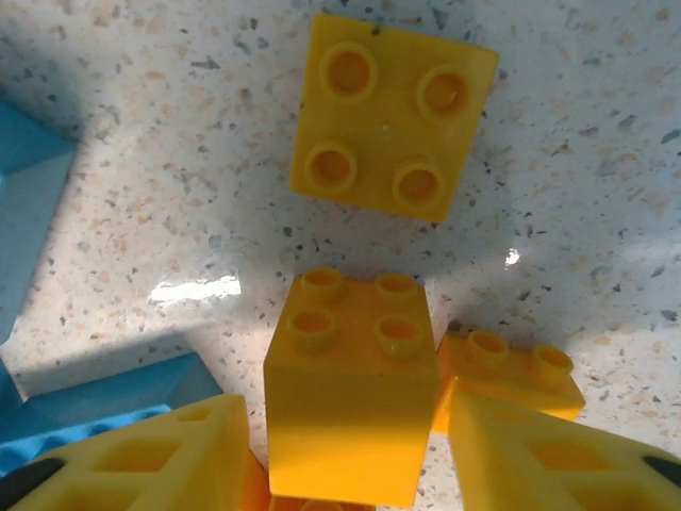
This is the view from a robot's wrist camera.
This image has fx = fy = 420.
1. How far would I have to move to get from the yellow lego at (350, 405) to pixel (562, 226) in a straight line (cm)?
approximately 5.9cm
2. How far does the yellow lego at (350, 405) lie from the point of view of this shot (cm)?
approximately 7.8cm
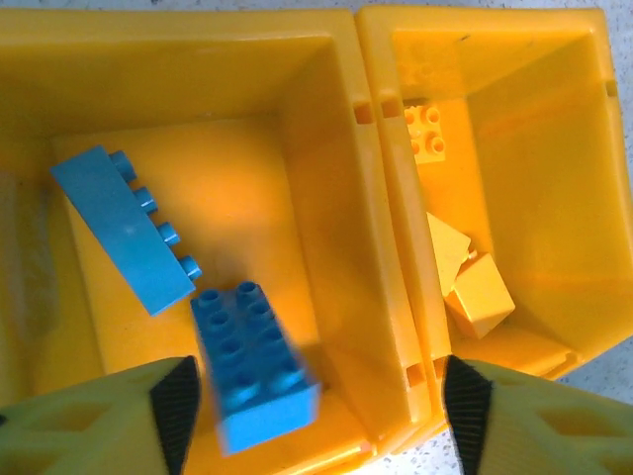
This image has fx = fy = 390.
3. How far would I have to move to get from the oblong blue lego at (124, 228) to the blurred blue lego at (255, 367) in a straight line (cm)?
approximately 7.0cm
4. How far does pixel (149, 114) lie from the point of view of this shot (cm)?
approximately 15.4cm
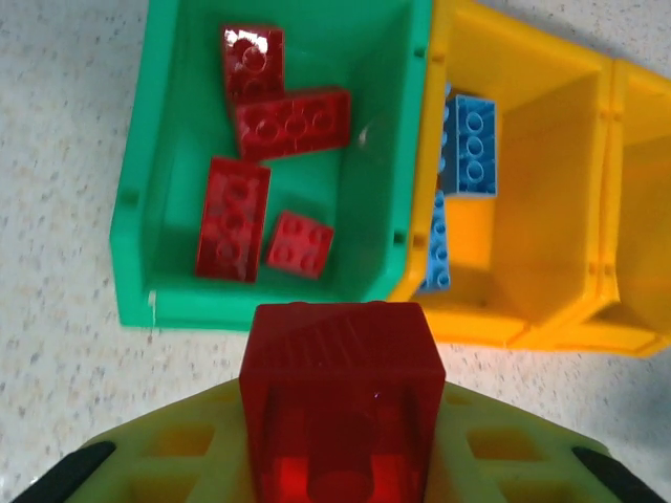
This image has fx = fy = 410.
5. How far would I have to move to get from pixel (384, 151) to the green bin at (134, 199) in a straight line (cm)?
approximately 11.3cm
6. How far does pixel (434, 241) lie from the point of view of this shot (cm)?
approximately 25.4cm
